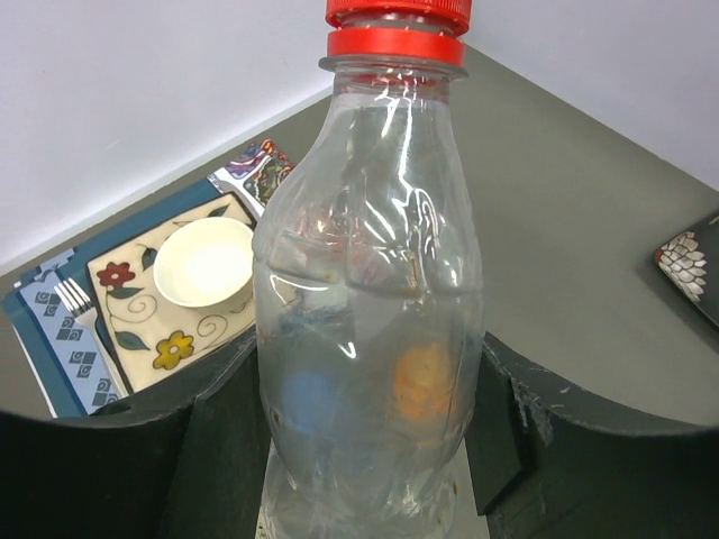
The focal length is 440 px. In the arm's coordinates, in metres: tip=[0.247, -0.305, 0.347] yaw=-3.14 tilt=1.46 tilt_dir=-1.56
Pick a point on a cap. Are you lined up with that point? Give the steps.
Cap: at (371, 39)
Where the gripper would land, going straight down: (368, 326)
Offset right in the image ≈ 0.006 m
Offset up in the image ≈ 0.014 m
Image right, in the arm's axes = (cos(yaw), sin(yaw)) = (cos(-3.14), sin(-3.14)) = (-1.000, -0.002)
Image up, in the arm's axes = (-sin(yaw), cos(yaw)) = (0.002, -1.000)
Move = offset right × image right + offset up × image up = 0.006 × (-1.000, -0.002) + 0.014 × (0.002, -1.000) = (-0.006, -0.014) m
New position = tip + move = (0.247, -0.305) + (-0.006, -0.014) = (0.241, -0.319) m
Length of the move = √((-0.006)² + (-0.014)²) = 0.015 m
Lined up (within 0.02 m)? 0.015 < 0.02, so yes
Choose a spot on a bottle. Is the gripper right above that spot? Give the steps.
Bottle: at (367, 263)
Where the gripper would land, going straight down: (368, 326)
Offset right in the image ≈ 0.004 m
Offset up in the image ≈ -0.020 m, after correcting for the viewing angle (in raw pixels, the point is above the landing spot)
Image right, in the arm's axes = (cos(yaw), sin(yaw)) = (cos(-3.14), sin(-3.14)) = (-1.000, -0.002)
Image up, in the arm's axes = (-sin(yaw), cos(yaw)) = (0.002, -1.000)
Move = offset right × image right + offset up × image up = 0.004 × (-1.000, -0.002) + (-0.020) × (0.002, -1.000) = (-0.004, 0.020) m
New position = tip + move = (0.247, -0.305) + (-0.004, 0.020) = (0.243, -0.285) m
Length of the move = √((-0.004)² + 0.020²) = 0.02040 m
Lined up (within 0.02 m)? 0.02040 ≥ 0.02, so no
